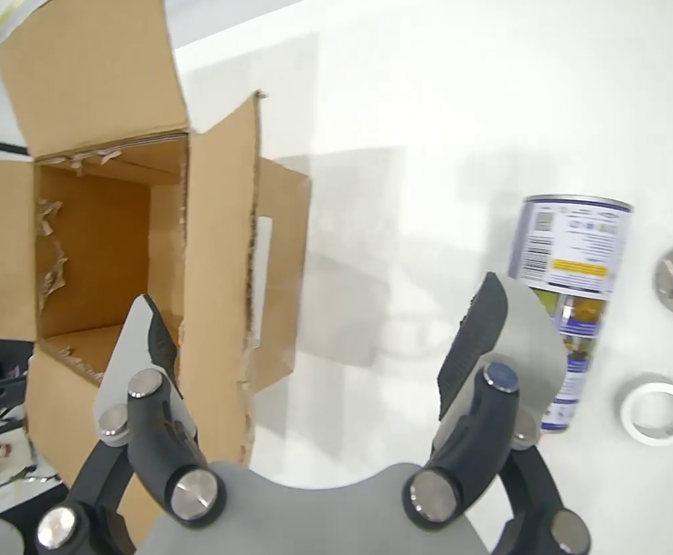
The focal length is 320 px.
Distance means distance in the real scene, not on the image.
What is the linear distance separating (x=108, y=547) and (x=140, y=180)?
500 millimetres

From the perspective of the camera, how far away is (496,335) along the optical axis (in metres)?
0.084

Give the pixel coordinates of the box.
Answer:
(102, 232)

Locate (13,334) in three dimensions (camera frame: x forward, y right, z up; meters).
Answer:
(0.390, -0.410, -0.074)

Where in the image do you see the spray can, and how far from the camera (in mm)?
(570,242), 201 mm

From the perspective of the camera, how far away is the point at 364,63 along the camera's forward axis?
315 mm

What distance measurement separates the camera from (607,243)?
0.643 ft

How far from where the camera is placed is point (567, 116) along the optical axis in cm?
24.1

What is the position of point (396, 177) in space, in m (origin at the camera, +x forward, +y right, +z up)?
(0.315, 0.060, 0.095)

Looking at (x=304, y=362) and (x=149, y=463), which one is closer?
(x=149, y=463)

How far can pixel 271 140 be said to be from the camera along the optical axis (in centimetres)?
38.3

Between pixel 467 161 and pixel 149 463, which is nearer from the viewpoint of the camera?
pixel 149 463

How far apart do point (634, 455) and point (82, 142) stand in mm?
547

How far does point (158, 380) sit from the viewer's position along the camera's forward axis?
3.16 inches

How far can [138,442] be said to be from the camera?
6.8 cm

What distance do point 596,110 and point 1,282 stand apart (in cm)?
65.5

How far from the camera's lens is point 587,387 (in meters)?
0.256

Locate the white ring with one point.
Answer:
(658,414)

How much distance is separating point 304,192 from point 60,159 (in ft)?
0.928

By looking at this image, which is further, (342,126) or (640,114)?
(342,126)
